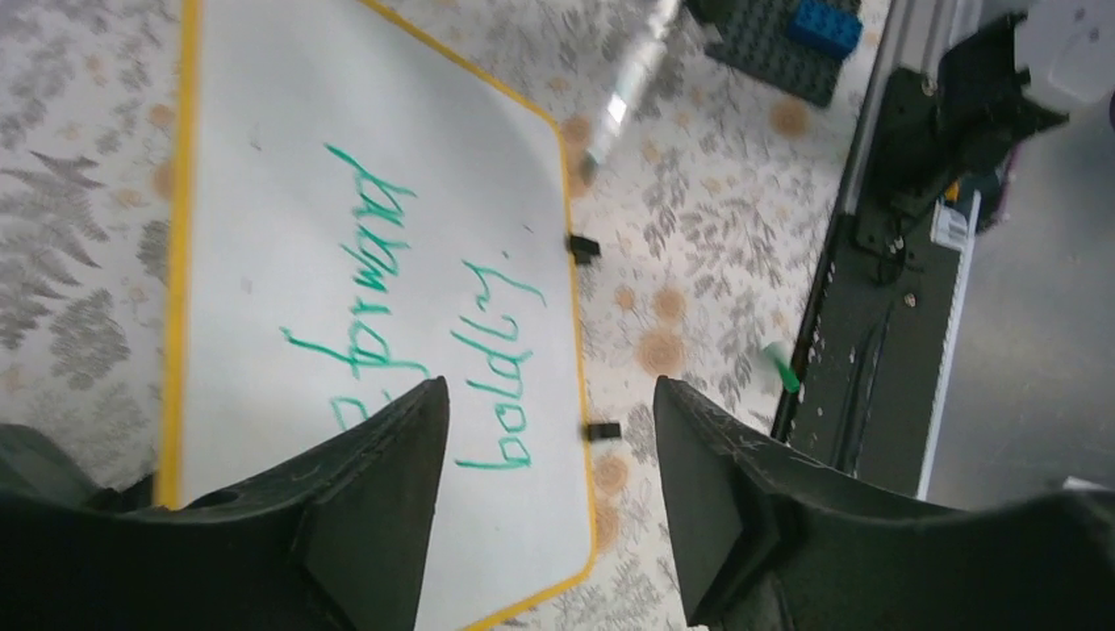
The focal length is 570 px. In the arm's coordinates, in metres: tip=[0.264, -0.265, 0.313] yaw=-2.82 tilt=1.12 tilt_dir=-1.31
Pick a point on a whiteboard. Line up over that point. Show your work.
Whiteboard: at (374, 276)
Where the gripper would land: (517, 431)
Offset right in the picture ≈ -0.077 m
Offset up in the picture ≈ 0.072 m
Picture right, in the arm's axes = (cos(yaw), sin(yaw)) = (cos(-2.82), sin(-2.82)) = (-0.949, -0.316)
Picture up, in the arm's axes = (-sin(yaw), cos(yaw)) = (0.316, -0.949)
Move = offset right * picture right + offset up * picture up = -0.077 * (-0.949, -0.316) + 0.072 * (0.316, -0.949) = (0.096, -0.044) m
Goal = tip + move = (0.264, -0.265) + (0.096, -0.044) = (0.360, -0.309) m
Length of the move = sqrt(0.096^2 + (-0.044)^2) = 0.106 m
Already lined up (within 0.02 m)? 0.106 >= 0.02, so no
